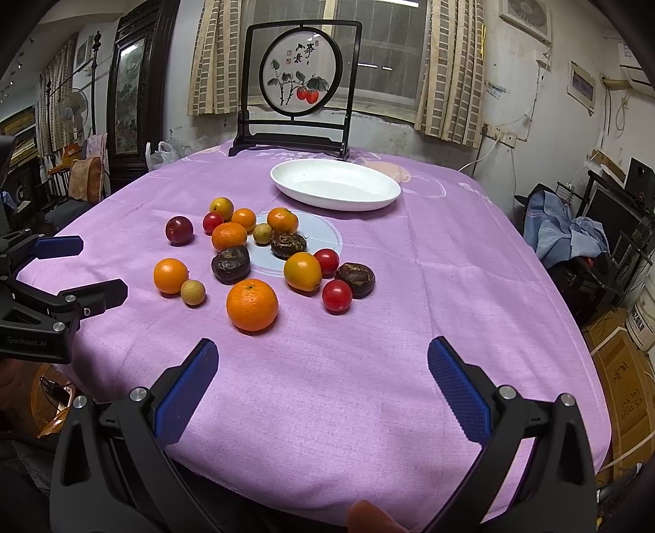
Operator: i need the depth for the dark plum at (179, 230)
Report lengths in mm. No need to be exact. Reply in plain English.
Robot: The depth at the dark plum at (179, 230) is 282 millimeters.
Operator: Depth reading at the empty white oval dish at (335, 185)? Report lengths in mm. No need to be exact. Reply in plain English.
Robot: Seen from the camera, the empty white oval dish at (335, 185) lies at a depth of 500 millimeters.
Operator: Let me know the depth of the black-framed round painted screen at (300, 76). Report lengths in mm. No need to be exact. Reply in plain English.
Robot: Relative to the camera, the black-framed round painted screen at (300, 76) sits at a depth of 566 millimeters.
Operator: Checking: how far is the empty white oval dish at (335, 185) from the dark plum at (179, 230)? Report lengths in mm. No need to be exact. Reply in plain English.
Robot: Taking depth into account, the empty white oval dish at (335, 185) and the dark plum at (179, 230) are 324 millimeters apart.
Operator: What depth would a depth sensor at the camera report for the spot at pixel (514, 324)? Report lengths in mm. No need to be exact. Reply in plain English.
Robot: Measured from the camera, the spot at pixel (514, 324) is 223 millimeters away.
